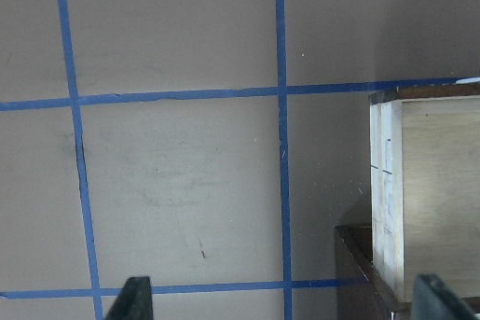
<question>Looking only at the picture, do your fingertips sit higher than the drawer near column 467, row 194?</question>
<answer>No.</answer>
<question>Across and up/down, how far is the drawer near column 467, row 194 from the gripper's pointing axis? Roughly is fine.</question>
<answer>The gripper should go 7 in to the right and 1 in down.</answer>
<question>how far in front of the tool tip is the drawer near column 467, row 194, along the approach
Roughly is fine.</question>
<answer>Around 9 in forward.</answer>
